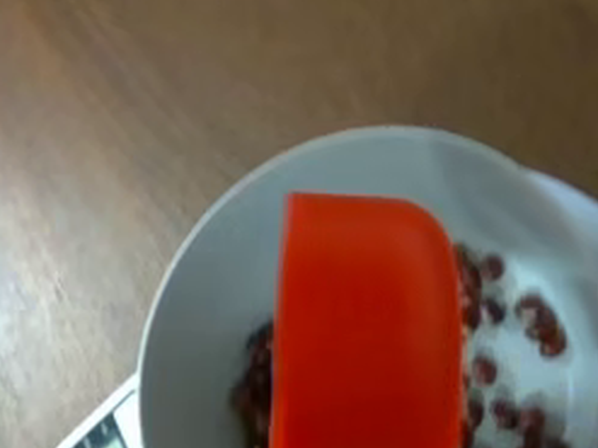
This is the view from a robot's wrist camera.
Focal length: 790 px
(1) closest to cam between pixel (238, 175) and pixel (565, 117)?
Solution: In this photo, of pixel (238, 175) and pixel (565, 117), the one closer to the camera is pixel (565, 117).
(2) Give me the range from the camera to pixel (32, 294). I need it in mm.
Solution: The camera's distance to pixel (32, 294) comes out to 358 millimeters.
(3) How far is pixel (8, 161) from where the picture was taken? I need it in mm.
Solution: Pixel (8, 161) sits 397 millimeters from the camera.
(4) distance from camera to pixel (458, 56)? I need it in mm.
Solution: In camera coordinates, pixel (458, 56) has a depth of 296 millimeters.
